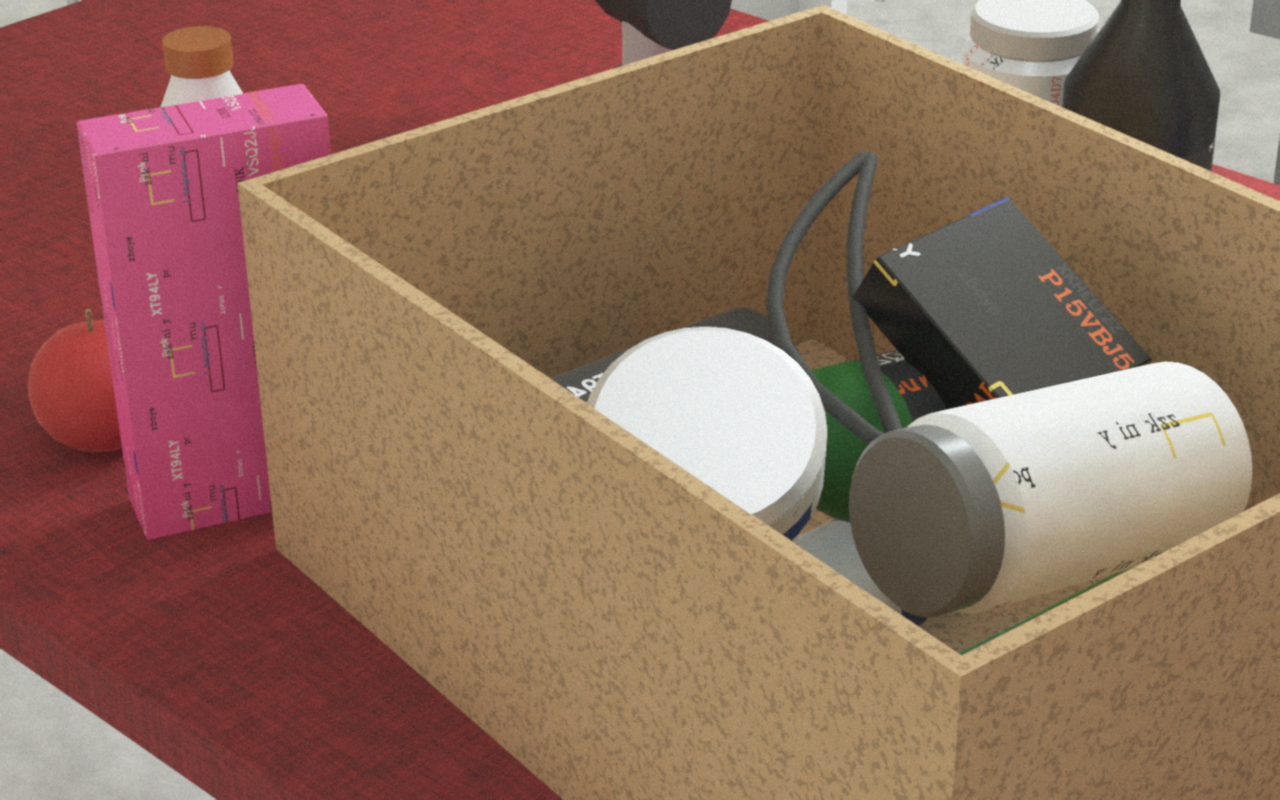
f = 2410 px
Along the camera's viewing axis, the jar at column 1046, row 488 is 766 mm out.
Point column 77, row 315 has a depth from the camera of 1197 mm.
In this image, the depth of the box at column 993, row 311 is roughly 897 mm.
